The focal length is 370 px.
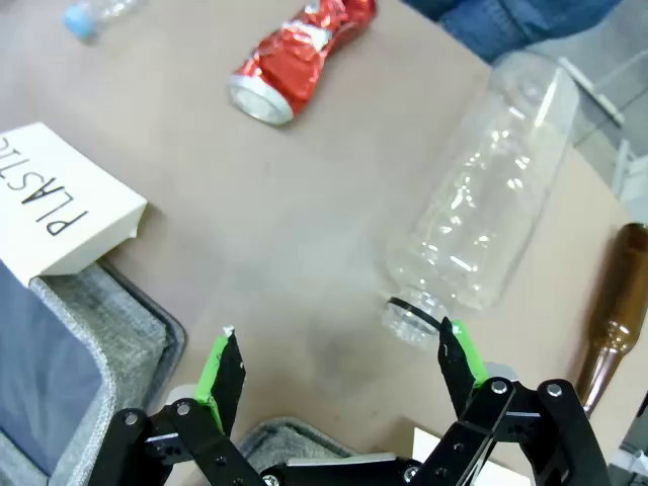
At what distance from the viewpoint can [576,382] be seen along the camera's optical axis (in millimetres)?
274

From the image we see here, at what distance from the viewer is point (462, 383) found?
112 millimetres

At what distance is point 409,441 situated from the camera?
250mm

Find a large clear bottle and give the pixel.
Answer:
[485, 201]

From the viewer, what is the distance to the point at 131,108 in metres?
0.25

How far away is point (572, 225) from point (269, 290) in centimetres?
27.5

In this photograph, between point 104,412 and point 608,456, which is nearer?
point 104,412

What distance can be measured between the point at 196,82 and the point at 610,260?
413mm

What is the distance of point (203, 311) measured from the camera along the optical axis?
0.24m

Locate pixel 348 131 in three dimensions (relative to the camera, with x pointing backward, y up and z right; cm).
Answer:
(-26.8, 8.9, 1.9)

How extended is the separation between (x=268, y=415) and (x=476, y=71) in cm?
33.5

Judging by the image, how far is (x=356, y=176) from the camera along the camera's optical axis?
265 millimetres

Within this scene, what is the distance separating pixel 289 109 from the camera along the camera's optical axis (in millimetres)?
233

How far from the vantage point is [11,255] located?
13.3 cm

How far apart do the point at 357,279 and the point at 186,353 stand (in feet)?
0.43

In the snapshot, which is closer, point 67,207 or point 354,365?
point 67,207

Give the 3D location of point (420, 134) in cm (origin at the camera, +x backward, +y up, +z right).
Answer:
(-27.6, 9.1, 7.6)

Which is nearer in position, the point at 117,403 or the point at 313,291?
the point at 117,403
